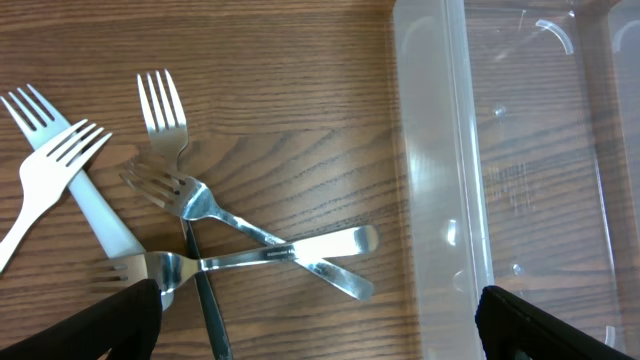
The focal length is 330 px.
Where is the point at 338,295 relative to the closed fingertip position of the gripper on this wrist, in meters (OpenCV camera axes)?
(0.013, 0.044, 0.125)

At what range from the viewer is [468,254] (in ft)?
0.465

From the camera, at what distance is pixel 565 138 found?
258mm

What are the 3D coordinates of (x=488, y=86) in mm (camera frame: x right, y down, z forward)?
(131, -75, 254)

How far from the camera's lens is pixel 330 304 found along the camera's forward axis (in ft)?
0.717

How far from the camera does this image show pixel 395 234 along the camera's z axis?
0.230 m

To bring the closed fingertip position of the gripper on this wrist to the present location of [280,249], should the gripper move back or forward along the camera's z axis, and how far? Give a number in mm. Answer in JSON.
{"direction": "forward", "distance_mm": 120}

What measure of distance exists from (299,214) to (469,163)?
0.118 metres

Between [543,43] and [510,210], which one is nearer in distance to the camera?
[510,210]

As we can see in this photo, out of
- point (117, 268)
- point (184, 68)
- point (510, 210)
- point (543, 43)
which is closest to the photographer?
point (117, 268)

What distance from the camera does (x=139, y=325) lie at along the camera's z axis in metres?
0.084

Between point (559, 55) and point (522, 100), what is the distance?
55 mm

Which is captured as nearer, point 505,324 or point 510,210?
point 505,324

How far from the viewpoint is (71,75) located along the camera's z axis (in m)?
0.212

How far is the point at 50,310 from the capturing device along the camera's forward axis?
0.195 metres

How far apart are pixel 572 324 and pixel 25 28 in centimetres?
43.7

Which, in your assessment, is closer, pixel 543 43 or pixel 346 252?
pixel 346 252

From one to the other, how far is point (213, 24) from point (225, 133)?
0.080 metres

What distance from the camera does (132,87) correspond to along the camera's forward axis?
8.52 inches

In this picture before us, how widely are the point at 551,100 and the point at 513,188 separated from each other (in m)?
0.082

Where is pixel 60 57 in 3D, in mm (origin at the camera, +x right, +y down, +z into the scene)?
(-172, -82, 212)

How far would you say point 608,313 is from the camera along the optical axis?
9.72 inches

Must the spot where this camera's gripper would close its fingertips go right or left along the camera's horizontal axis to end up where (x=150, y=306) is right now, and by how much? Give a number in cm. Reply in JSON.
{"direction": "left", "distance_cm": 4.7}

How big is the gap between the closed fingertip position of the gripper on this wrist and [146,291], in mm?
47

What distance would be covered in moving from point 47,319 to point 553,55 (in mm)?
409

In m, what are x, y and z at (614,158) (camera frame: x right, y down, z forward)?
(0.240, -0.019, 0.262)

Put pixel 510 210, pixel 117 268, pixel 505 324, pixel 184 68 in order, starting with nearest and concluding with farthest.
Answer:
pixel 505 324 → pixel 117 268 → pixel 184 68 → pixel 510 210
